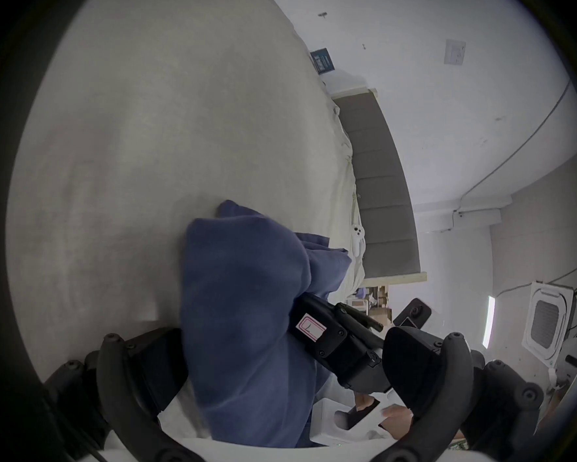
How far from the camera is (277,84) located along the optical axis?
22.0 centimetres

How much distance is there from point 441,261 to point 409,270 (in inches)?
158.21

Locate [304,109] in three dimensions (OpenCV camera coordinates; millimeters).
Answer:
(33, -255, 336)

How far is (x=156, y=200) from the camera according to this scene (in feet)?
0.24

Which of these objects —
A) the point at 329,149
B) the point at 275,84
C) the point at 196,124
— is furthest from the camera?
the point at 329,149

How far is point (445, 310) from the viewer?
3.08 metres

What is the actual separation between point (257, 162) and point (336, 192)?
1.223 feet

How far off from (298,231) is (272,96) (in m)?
0.18

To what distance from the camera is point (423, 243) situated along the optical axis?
11.717 ft

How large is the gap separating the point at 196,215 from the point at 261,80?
7.65 inches

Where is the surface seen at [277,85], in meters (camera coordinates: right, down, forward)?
(-0.016, -0.218, 0.222)

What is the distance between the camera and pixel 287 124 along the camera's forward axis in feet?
0.80

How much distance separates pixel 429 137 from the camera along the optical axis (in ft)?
4.58

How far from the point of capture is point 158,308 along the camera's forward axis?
69 millimetres

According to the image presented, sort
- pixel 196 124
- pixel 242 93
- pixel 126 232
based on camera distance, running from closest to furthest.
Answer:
pixel 126 232, pixel 196 124, pixel 242 93

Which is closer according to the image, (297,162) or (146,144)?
(146,144)

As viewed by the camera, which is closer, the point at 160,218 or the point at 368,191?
the point at 160,218

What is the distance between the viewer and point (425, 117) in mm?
1139

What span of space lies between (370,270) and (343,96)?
1.08 meters

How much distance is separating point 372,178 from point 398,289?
3.92m

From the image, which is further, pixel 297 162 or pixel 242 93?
pixel 297 162

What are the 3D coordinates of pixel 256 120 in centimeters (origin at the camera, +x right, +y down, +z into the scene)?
(-3.2, -11.2, 16.6)

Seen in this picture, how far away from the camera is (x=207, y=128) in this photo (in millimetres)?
107
